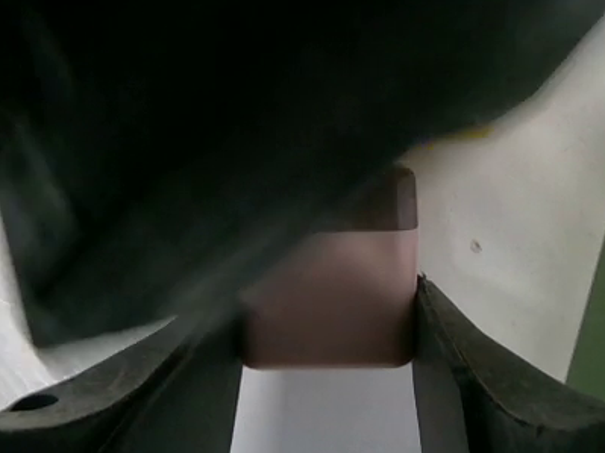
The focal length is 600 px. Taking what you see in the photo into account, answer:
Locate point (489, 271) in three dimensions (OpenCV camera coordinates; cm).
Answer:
(5.5, 1.3, 17.1)

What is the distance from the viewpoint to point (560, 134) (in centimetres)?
17.0

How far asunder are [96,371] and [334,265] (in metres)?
0.054

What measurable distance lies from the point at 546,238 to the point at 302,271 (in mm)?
83

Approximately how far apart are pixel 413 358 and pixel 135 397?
0.071 m

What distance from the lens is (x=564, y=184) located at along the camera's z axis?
170 mm

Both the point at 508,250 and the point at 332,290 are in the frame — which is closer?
the point at 332,290

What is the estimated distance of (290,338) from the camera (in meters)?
0.131

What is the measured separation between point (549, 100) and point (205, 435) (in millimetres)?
133

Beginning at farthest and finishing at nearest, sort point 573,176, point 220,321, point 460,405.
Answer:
point 573,176 → point 220,321 → point 460,405

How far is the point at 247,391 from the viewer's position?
0.174 meters

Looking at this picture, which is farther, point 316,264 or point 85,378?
point 316,264

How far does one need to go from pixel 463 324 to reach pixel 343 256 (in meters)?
0.031

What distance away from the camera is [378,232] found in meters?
0.127

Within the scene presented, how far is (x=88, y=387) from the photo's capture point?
0.279 feet

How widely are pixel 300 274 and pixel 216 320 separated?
0.068ft

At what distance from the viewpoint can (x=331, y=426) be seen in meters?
0.173

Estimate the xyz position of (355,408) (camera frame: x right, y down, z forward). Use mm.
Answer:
(16, 53, 173)

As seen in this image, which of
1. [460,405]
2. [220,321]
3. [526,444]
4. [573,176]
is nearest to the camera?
[526,444]

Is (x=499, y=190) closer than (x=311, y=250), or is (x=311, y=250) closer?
(x=311, y=250)

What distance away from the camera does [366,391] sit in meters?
0.173

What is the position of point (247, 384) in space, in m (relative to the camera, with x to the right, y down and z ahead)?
(-0.016, 0.045, 0.174)

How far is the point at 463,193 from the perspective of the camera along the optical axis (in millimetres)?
172
